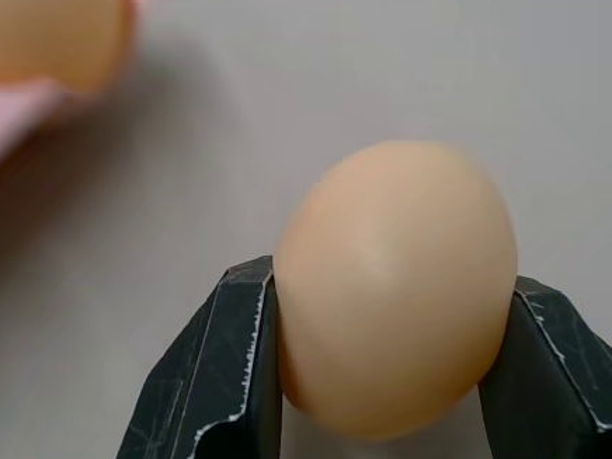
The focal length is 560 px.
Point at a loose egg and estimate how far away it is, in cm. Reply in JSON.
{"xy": [396, 270], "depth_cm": 7.3}
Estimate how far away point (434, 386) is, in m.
0.075
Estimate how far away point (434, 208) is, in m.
0.077
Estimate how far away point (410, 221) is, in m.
0.076
